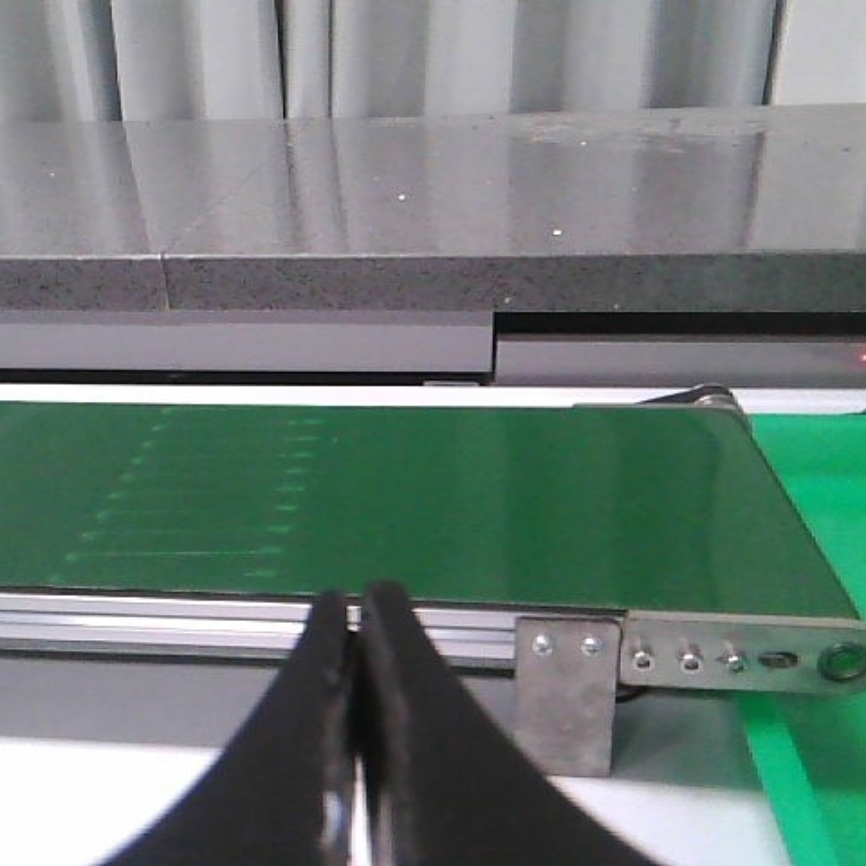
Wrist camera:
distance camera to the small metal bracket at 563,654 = 0.292 m
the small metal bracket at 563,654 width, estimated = 0.032 m
